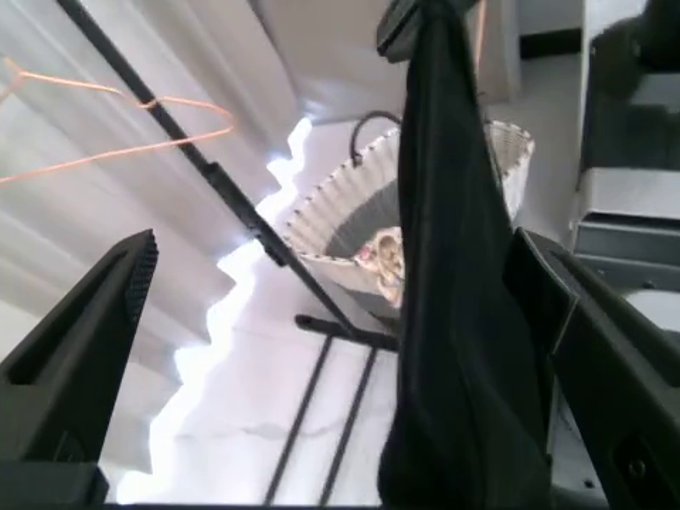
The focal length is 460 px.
Say the depth of the point at [128, 149]. (Unit: feet)
=> 4.0 feet
Estimate depth: the point at [94, 237]. (Unit: feet)
=> 3.7 feet
I'm wondering how far the point at [312, 439] is from the point at [391, 85]. (Unit: feet)
=> 4.0 feet
Which is at a greater distance from the camera, the point at [391, 85] or the point at [312, 439]?
=> The point at [391, 85]
How far away from the viewer does the point at [169, 65] sit in feet?
=> 4.2 feet
